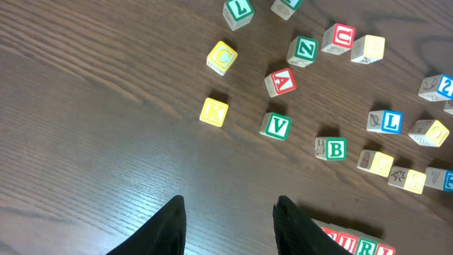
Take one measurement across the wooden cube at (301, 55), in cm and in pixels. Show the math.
True span ≈ 3.9 cm
Endpoints: (299, 66), (306, 37)
Span in the image = √((306 − 299)² + (66 − 37)²) = 30 px
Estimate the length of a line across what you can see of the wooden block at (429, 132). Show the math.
True span ≈ 4.3 cm
Endpoints: (419, 145), (438, 121)
Span in the image = √((438 − 419)² + (145 − 121)²) = 31 px
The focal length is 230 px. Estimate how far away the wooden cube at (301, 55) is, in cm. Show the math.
Depth = focal length × true span / span in the image = 230 × 3.9 / 30 = 29.9 cm
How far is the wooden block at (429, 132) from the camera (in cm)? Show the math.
Depth = focal length × true span / span in the image = 230 × 4.3 / 31 = 31.9 cm
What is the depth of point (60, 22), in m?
0.298
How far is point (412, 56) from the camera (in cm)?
35.9
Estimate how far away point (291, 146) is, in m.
0.336
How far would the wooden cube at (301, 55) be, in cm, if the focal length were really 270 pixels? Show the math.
Depth = focal length × true span / span in the image = 270 × 3.9 / 30 = 35.1 cm
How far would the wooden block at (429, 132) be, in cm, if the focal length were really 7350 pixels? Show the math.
Depth = focal length × true span / span in the image = 7350 × 4.3 / 31 = 1019.5 cm
